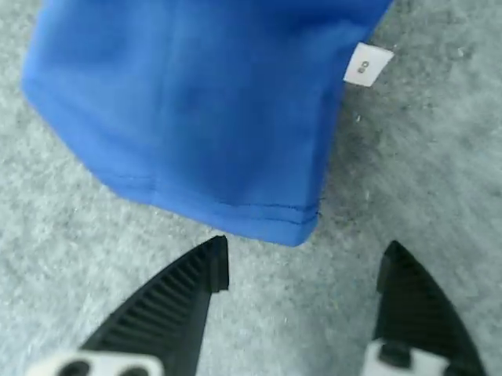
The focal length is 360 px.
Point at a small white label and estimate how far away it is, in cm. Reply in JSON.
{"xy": [369, 64], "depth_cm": 12.6}
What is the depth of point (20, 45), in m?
0.14
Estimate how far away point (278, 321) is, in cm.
16.7
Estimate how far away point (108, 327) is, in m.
0.09
